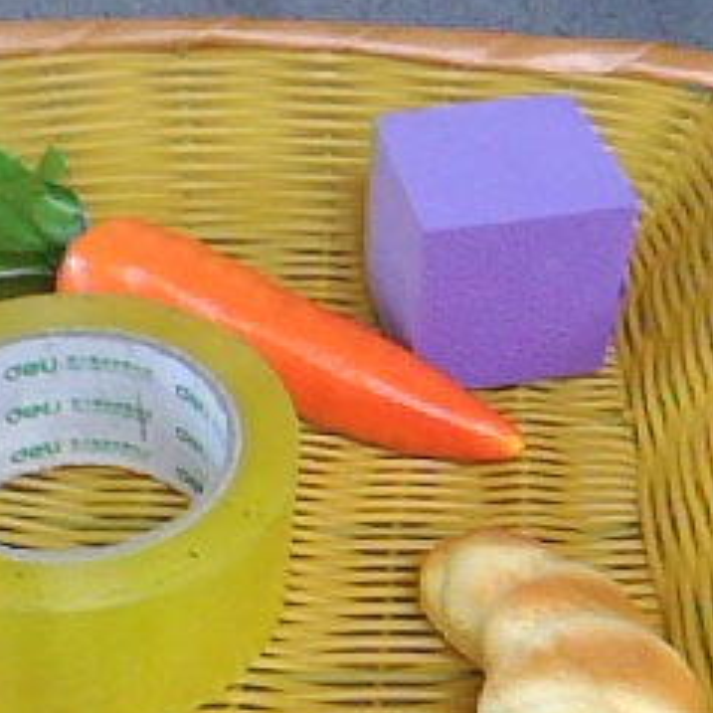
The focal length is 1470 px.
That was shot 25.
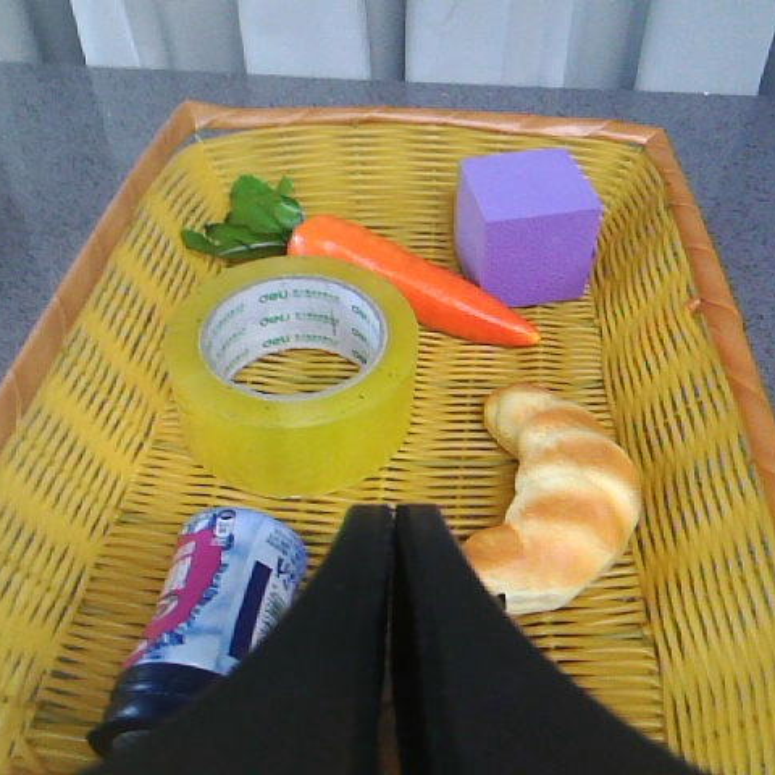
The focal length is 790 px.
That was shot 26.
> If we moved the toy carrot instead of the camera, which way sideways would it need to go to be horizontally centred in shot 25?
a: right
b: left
a
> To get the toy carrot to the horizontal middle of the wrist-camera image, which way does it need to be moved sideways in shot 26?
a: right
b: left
a
